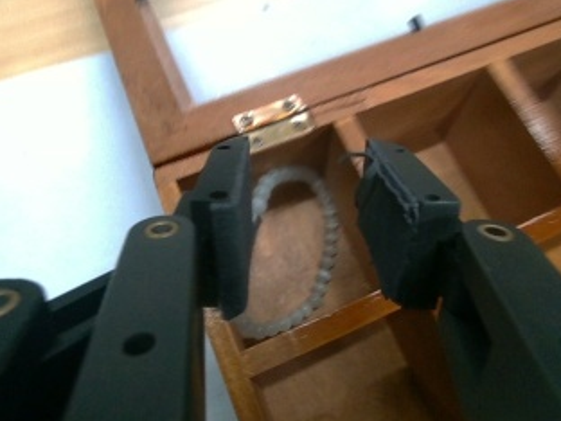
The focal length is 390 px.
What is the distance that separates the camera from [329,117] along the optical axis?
0.132 m

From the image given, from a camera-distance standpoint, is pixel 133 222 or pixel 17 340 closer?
pixel 17 340

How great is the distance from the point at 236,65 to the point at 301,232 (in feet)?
0.301

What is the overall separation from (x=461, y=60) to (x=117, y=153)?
0.148 meters

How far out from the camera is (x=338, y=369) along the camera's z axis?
0.151 metres

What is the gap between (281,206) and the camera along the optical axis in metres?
0.171

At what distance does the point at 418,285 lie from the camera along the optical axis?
84mm

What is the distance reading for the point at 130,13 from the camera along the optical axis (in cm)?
16.6

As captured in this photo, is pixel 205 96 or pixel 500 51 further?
pixel 205 96

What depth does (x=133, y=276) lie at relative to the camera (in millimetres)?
64

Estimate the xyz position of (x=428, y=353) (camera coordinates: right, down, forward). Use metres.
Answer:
(0.050, 0.048, 0.132)

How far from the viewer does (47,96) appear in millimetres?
186

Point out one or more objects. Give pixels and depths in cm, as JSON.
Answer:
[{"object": "brass hinge", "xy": [274, 121], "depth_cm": 13.2}]

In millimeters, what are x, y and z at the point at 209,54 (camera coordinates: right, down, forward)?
(-36, -78, 196)

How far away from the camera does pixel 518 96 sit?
0.138m

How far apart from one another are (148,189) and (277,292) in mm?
73

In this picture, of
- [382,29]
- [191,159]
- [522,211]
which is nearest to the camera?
[191,159]

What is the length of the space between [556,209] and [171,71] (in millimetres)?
144
